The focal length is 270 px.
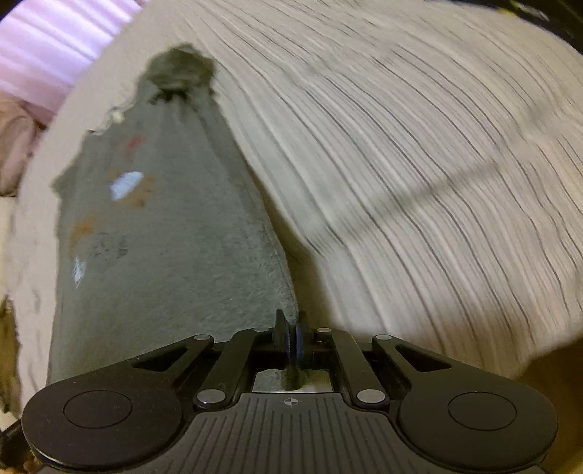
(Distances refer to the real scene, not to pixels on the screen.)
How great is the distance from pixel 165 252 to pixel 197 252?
0.030 m

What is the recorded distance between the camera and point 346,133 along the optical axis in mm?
172

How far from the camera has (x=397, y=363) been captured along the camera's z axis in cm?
7.2

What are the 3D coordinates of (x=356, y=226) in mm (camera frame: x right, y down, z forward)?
(45, -11, 156)

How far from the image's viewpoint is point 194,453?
0.128 feet

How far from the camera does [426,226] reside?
13.7 centimetres

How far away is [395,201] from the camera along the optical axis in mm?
148

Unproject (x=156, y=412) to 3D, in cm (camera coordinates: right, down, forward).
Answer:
(-2.9, 3.8, 4.9)

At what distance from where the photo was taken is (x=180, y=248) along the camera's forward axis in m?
0.182

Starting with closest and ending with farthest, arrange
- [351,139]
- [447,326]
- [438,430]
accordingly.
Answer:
[438,430]
[447,326]
[351,139]

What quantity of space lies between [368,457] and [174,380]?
0.170 ft

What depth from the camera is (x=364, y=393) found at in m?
0.058

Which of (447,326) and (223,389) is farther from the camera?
(447,326)

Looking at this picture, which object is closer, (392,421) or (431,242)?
(392,421)

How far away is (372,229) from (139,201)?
0.192 m

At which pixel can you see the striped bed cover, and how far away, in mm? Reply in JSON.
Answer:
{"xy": [418, 182], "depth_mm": 144}

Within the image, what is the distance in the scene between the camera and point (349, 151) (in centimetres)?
16.7
